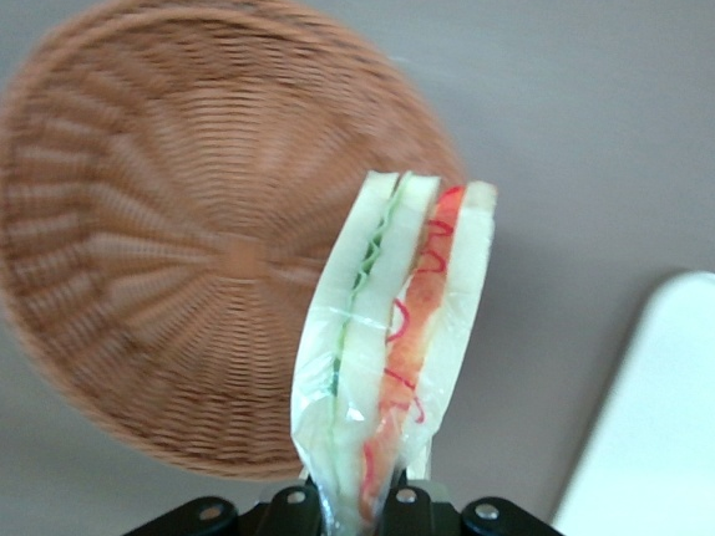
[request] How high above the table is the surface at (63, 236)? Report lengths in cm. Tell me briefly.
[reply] Its height is 2.1 cm.
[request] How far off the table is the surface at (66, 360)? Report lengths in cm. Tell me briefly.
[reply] It's 4.2 cm up.
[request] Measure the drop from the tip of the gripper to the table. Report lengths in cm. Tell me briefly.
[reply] The tips are 18.6 cm up.
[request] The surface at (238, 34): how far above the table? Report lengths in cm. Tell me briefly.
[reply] It's 4.4 cm up.
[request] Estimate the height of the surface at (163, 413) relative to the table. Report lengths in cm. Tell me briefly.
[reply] Its height is 3.2 cm.
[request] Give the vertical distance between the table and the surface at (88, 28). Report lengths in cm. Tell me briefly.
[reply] Its height is 5.1 cm.
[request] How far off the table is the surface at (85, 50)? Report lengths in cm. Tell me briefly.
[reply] Its height is 4.6 cm.
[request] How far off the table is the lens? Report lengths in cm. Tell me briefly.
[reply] It's 32.6 cm up.
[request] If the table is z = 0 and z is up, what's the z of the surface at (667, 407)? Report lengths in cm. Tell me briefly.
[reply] Its height is 0.0 cm.
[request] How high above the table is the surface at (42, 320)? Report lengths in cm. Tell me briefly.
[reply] It's 4.1 cm up.
